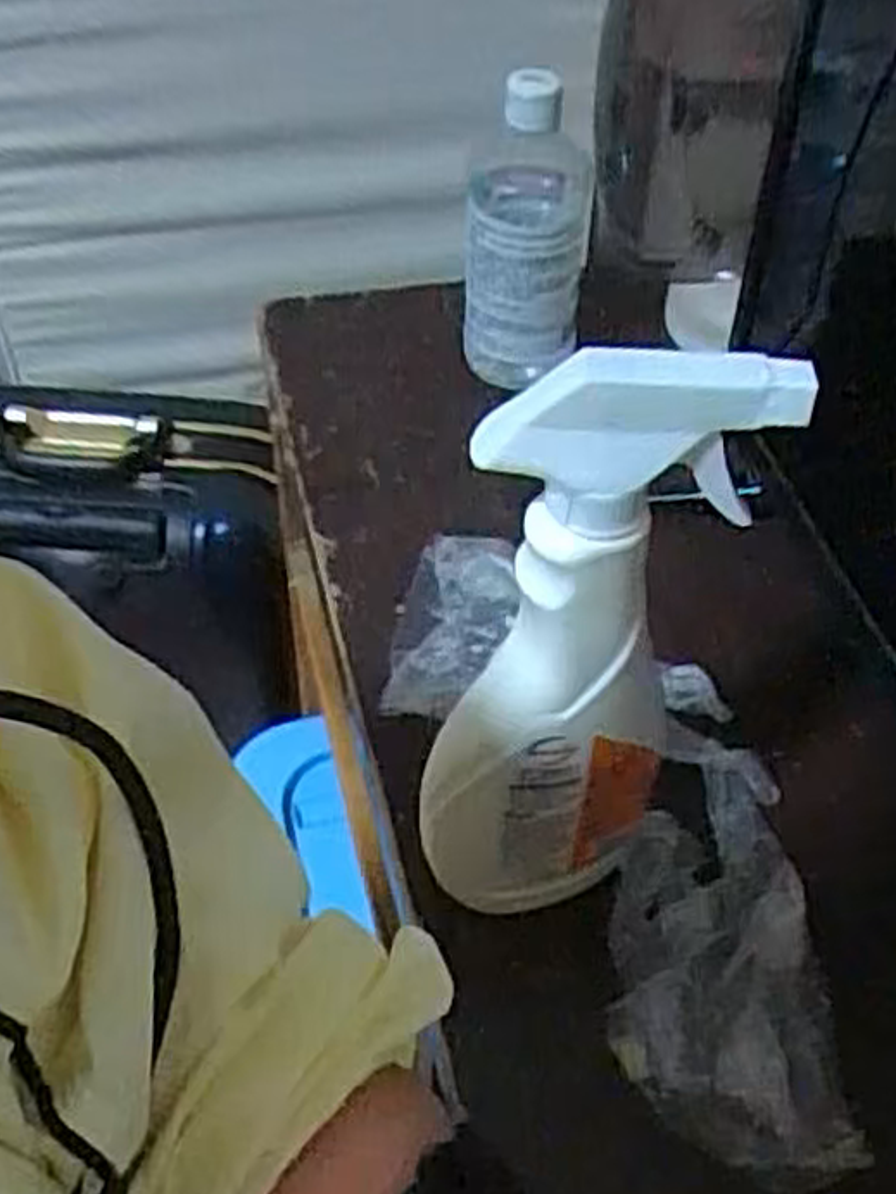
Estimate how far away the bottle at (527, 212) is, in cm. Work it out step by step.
Endpoints: (541, 68), (515, 393)
Physical span: about 19.1 cm
Span in the image = sqrt((541 - 515)^2 + (393 - 68)^2) = 326 px
Focal length: about 1220 px
Distance = focal length * physical span / span in the image = 1220 * 19.1 / 326 = 71.5 cm
